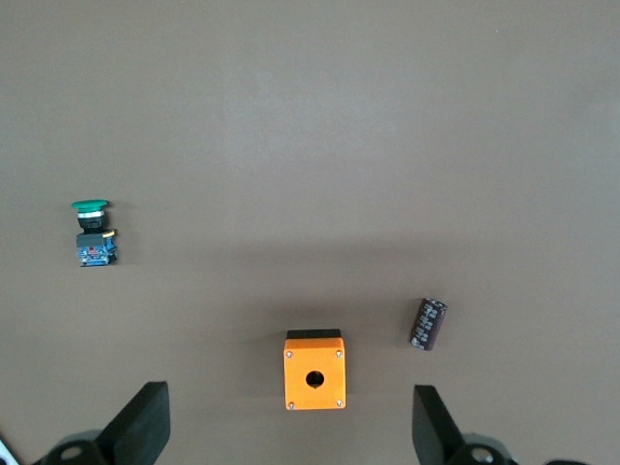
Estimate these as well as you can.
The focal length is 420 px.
the green-capped button at pixel (95, 234) ↔ the point at (495, 238) distance ... 19.5 inches
the dark cylinder at pixel (430, 323) depth value ... 20.5 inches
camera depth of the green-capped button at pixel (95, 234) ... 19.8 inches
